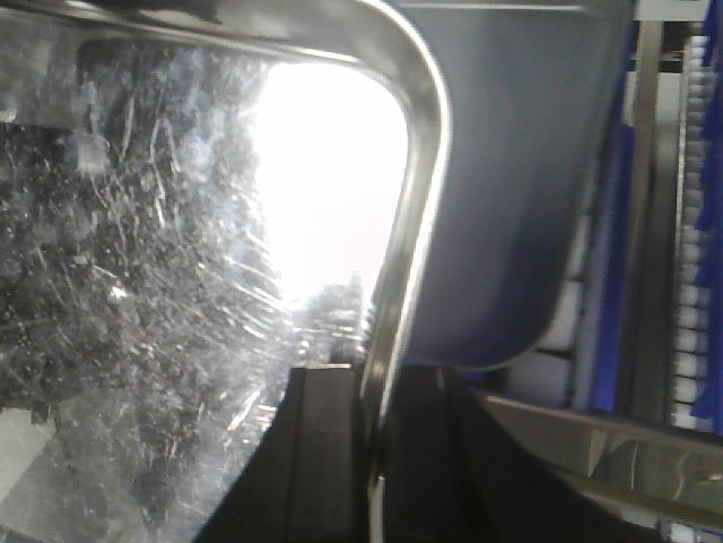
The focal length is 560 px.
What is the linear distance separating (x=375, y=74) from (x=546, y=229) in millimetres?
131

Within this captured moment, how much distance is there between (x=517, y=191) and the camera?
259 mm

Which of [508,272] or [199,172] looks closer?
[199,172]

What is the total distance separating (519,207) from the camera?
10.04 inches

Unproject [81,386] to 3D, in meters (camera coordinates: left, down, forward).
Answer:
(0.080, 0.038, 0.161)

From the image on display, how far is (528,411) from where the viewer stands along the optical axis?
0.23 m

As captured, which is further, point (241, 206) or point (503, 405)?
point (503, 405)

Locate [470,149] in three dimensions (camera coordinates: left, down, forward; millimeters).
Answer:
(-54, -50, 275)

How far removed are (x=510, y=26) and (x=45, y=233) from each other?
0.793 feet

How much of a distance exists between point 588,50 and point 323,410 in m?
0.25

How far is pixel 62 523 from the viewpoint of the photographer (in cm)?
16.0

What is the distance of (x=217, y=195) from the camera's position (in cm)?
15.3

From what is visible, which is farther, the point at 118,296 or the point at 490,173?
the point at 490,173

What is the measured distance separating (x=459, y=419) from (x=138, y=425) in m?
0.10

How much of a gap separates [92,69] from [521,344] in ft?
0.59

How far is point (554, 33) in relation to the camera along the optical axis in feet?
0.94

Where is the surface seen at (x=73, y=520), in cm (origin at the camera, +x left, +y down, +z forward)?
(8.1, 7.6, 16.0)

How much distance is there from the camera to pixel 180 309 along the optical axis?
0.505ft

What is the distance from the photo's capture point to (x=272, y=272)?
0.487ft

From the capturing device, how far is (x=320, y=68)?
0.490ft

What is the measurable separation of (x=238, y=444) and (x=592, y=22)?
0.835 feet
